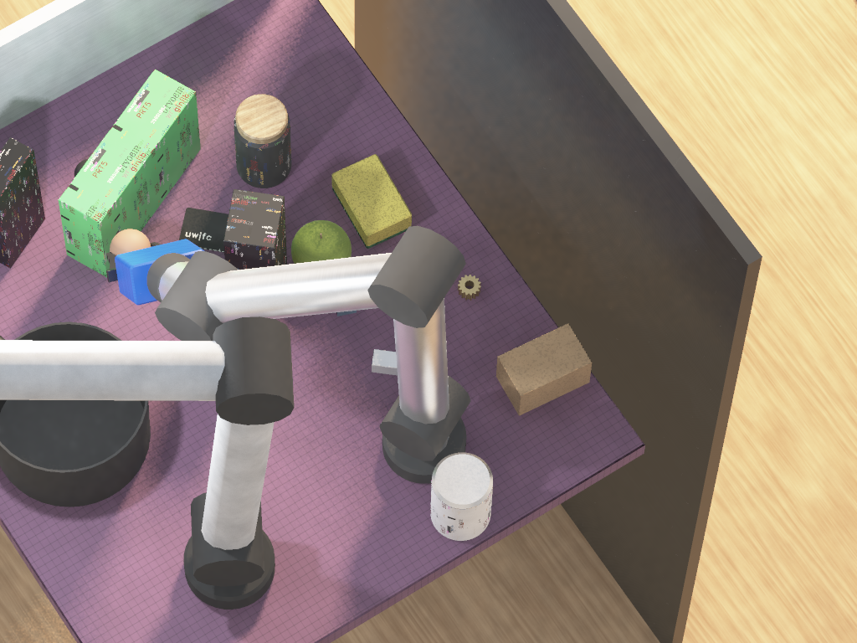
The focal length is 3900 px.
Quick sanity check: the sponge @ column 372, row 201 more than 270 centimetres out from the camera? Yes or no?

Yes

How far is the box @ column 543, row 369 to the can @ column 461, row 496 in centimeters? Leave out the unit.

22

Let me know the depth of the can @ column 461, row 496. (Unit: centimeters) Leave out the unit.

467

What is the true 3D distance from the gear @ column 469, row 283 to the sponge @ column 372, row 201 in centimeters? Leave out the unit.

16

